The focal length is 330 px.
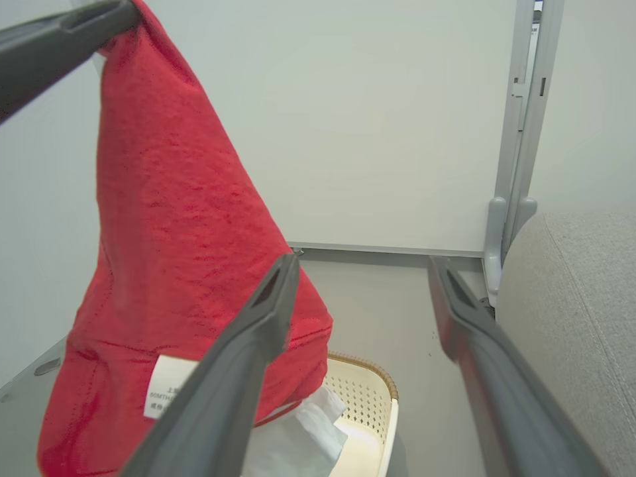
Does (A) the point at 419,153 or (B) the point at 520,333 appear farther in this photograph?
(A) the point at 419,153

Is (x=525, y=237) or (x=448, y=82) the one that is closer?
(x=525, y=237)

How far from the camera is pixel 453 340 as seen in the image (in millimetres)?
82

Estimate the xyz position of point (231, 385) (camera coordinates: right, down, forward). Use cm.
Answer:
(-1.8, 3.0, 6.9)

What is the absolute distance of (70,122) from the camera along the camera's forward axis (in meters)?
0.765

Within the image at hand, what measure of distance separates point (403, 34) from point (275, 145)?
16.21 inches

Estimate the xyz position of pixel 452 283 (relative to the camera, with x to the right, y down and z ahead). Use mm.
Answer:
(39, 13, 92)

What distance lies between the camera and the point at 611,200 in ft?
2.147

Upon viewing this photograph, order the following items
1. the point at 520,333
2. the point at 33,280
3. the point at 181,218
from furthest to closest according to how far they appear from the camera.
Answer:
the point at 33,280, the point at 520,333, the point at 181,218

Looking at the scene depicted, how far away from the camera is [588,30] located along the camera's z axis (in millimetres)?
545

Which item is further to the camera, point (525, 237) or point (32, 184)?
point (32, 184)

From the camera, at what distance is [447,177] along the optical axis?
0.773 metres

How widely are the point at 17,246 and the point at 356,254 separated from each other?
0.816m

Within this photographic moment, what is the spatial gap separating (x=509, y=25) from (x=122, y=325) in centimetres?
78.2

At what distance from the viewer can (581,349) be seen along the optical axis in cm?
28.0

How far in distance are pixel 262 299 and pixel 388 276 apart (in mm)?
866

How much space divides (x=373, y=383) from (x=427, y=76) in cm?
62.6

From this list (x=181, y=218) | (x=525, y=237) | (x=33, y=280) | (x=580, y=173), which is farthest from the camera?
(x=33, y=280)

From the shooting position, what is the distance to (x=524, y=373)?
0.206 feet

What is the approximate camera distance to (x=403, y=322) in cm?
76.5

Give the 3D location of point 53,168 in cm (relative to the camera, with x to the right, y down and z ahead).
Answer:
(-57.0, -15.2, 74.3)

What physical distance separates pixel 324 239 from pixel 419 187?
32.5 cm

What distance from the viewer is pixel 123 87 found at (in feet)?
0.473
